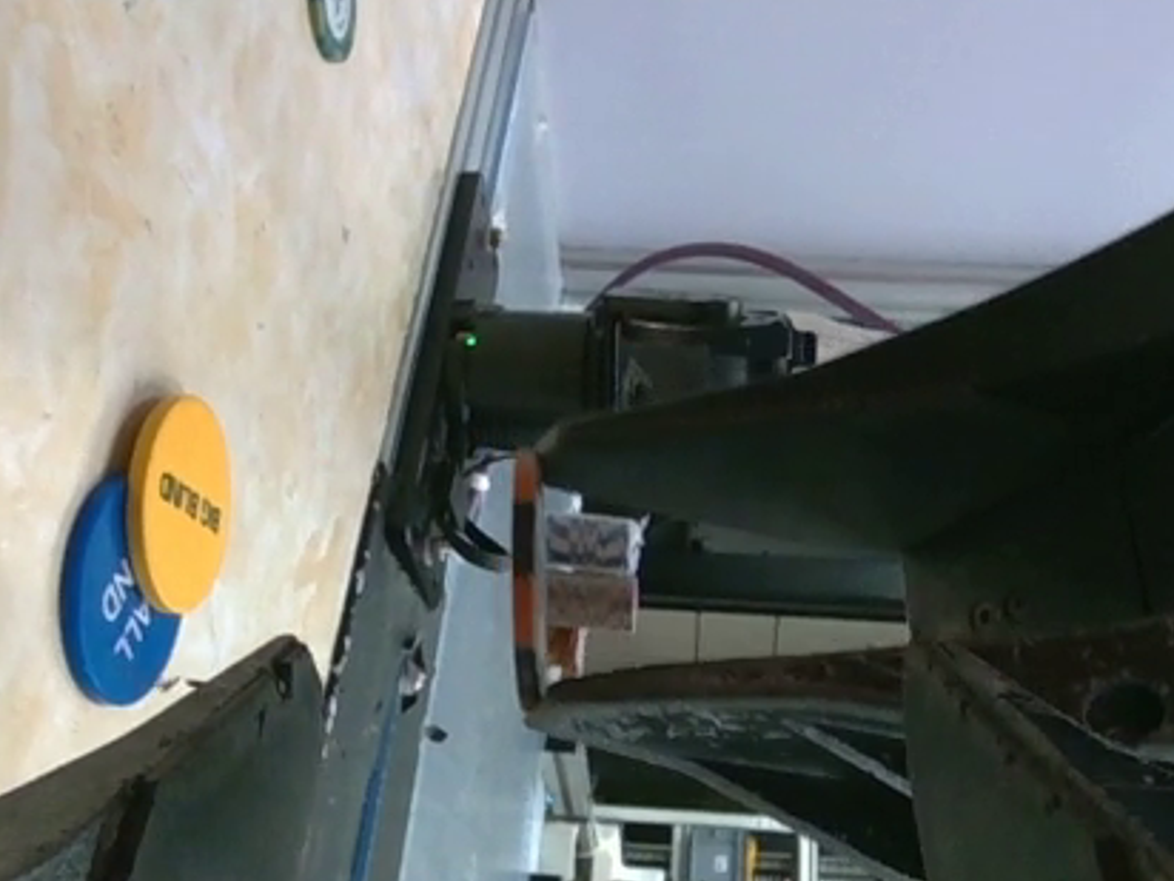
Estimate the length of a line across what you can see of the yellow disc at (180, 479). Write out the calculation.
Real span ≈ 4.6 cm
Edge pixels: (180, 397), (180, 611)
Span in pixels = 611 - 397 = 214 px
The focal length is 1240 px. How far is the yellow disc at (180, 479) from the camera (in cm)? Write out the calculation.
Distance from the camera = focal length × real span / span in pixels = 1240 × 4.6 / 214 = 26.7 cm
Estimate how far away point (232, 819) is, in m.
0.113
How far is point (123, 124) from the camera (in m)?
0.246
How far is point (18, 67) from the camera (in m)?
0.208
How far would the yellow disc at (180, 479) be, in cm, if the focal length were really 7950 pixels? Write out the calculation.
Distance from the camera = focal length × real span / span in pixels = 7950 × 4.6 / 214 = 170.9 cm
